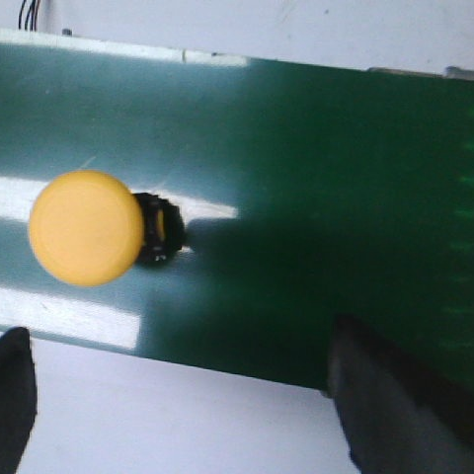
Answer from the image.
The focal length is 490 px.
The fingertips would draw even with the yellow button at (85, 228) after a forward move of 2.8 cm.
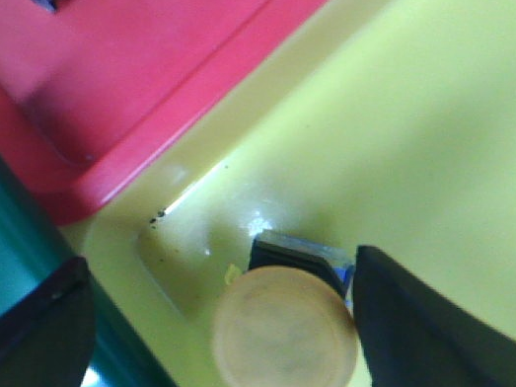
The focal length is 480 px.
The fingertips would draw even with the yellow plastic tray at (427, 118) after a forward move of 8.8 cm.
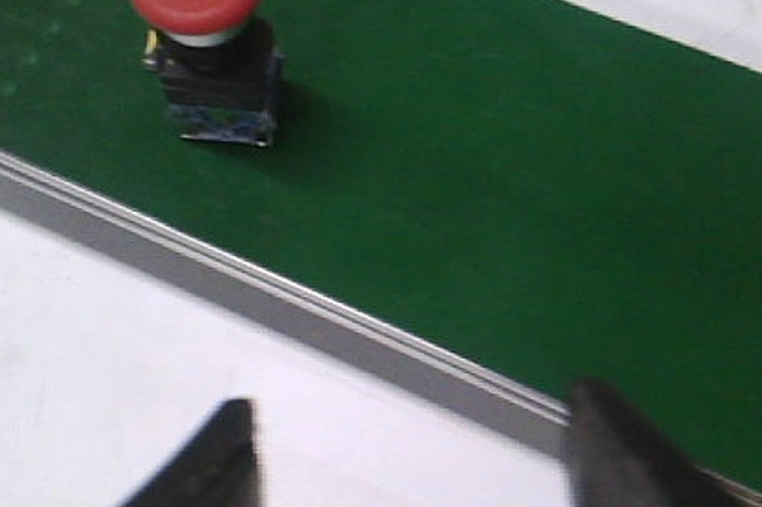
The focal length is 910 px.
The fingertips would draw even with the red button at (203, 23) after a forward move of 14.7 cm.
